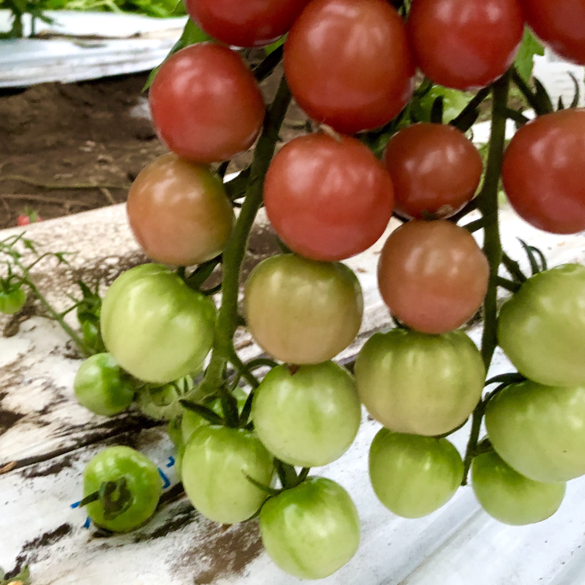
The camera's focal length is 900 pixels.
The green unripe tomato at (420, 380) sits 21.1 centimetres from the camera.
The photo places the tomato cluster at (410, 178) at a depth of 20.1 centimetres.
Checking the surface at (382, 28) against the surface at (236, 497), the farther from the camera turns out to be the surface at (236, 497).
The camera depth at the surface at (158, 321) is 22.9 centimetres.
